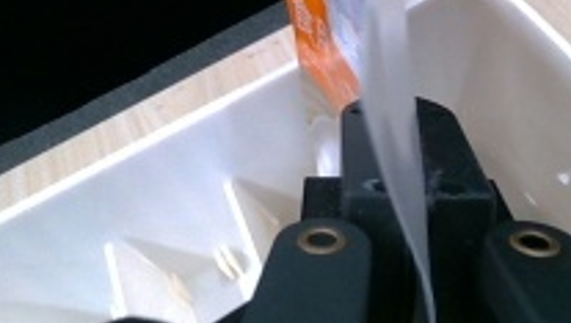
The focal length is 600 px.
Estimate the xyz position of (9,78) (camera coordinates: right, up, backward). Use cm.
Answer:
(-46.6, 14.3, -104.5)

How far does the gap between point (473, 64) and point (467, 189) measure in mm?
168

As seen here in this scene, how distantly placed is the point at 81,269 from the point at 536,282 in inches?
8.48

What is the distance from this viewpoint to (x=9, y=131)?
44.70 inches

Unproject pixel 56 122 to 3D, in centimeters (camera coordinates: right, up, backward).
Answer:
(-42.5, 7.5, -115.4)

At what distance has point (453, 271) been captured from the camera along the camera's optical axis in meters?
0.08

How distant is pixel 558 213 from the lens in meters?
0.24

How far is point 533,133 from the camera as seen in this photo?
22.5 cm

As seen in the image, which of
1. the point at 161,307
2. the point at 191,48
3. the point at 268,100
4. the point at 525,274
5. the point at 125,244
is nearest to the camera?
the point at 525,274

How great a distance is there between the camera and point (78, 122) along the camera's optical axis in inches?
46.02

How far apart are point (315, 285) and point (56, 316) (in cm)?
22.3

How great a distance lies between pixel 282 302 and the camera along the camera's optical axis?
0.210 feet

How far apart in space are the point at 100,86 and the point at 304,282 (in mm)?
1126

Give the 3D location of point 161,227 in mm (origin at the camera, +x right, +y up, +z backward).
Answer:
(-49, -26, -247)

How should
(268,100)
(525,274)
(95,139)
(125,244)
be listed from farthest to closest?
1. (95,139)
2. (125,244)
3. (268,100)
4. (525,274)

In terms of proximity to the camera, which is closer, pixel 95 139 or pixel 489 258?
pixel 489 258

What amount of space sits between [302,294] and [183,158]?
16.4 centimetres

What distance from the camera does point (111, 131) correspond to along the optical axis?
0.36m

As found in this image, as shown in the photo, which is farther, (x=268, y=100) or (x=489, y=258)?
(x=268, y=100)

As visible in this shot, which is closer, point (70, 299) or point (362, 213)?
point (362, 213)

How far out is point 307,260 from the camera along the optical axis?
70 mm

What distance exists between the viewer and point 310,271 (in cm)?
6.8

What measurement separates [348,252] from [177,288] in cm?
21.2
